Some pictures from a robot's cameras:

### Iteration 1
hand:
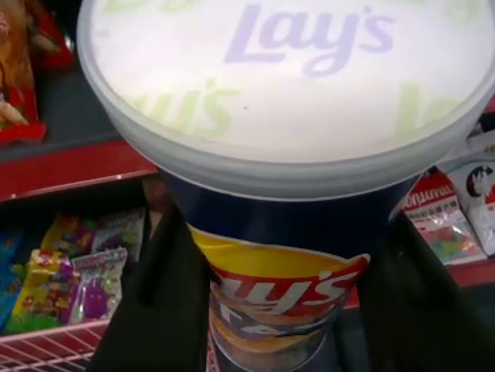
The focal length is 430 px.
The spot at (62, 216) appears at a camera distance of eight hundred ninety-three millimetres.
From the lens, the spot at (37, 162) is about four hundred twenty-four millimetres away.

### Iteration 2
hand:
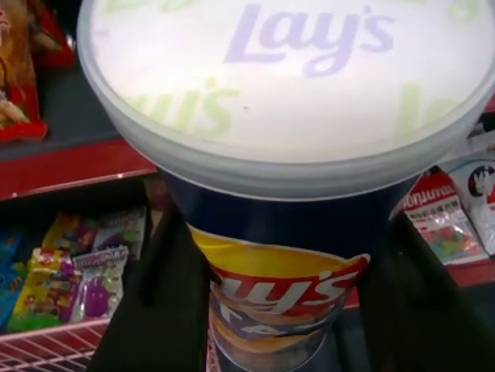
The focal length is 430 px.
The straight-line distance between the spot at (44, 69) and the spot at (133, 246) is three hundred seventy-seven millimetres.

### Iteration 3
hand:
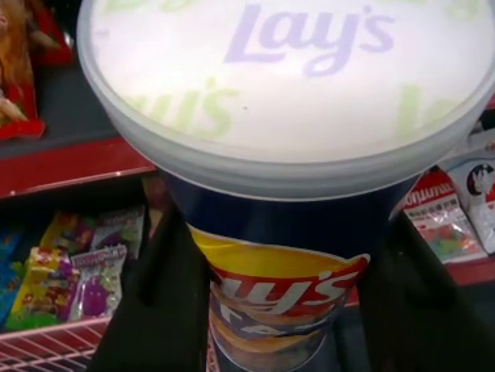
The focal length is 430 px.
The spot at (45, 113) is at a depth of four hundred sixty-eight millimetres.
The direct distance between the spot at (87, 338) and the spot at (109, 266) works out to two hundred sixty-two millimetres.
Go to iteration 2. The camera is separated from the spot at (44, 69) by five hundred fifty-three millimetres.

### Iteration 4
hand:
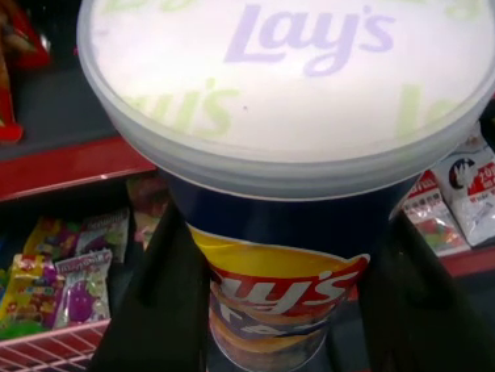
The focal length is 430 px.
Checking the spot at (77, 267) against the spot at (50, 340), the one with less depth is the spot at (50, 340).
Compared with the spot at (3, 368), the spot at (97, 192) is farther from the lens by three hundred thirty-one millimetres.
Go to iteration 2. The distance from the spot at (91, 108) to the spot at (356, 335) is eight hundred fifty-one millimetres.
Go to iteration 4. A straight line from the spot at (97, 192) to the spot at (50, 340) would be four hundred thirty-five millimetres long.
